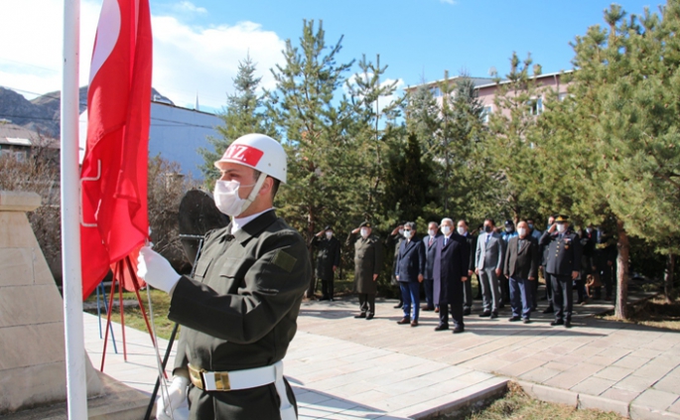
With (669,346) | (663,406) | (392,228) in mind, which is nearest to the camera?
(663,406)

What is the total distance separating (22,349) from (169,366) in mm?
3158

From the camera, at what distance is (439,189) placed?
13.5 meters

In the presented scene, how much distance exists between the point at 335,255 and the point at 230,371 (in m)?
10.9

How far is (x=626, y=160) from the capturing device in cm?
760

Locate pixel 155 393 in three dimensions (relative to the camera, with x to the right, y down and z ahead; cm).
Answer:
(-97, 96, 270)

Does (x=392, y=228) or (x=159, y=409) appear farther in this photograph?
(x=392, y=228)

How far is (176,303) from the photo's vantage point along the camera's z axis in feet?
6.53

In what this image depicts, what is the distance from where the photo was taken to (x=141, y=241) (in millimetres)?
2264

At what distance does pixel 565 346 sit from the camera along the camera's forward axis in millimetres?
8023

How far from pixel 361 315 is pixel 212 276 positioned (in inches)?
335

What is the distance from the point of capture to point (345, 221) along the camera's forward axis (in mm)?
13539

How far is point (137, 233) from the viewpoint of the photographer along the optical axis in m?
2.27

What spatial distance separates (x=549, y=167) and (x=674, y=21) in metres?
4.07

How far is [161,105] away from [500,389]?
98.8ft

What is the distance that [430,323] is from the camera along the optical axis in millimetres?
10078

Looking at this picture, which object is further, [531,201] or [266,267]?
[531,201]

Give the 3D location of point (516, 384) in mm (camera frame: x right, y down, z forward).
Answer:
(2096, 2073, 6102)

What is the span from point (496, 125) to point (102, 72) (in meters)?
16.2

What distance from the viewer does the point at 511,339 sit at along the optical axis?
28.1ft

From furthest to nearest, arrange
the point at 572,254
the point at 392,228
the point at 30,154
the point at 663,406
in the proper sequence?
the point at 30,154
the point at 392,228
the point at 572,254
the point at 663,406

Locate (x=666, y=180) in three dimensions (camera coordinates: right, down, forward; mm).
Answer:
(4899, -447, 7715)

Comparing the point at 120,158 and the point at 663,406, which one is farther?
the point at 663,406
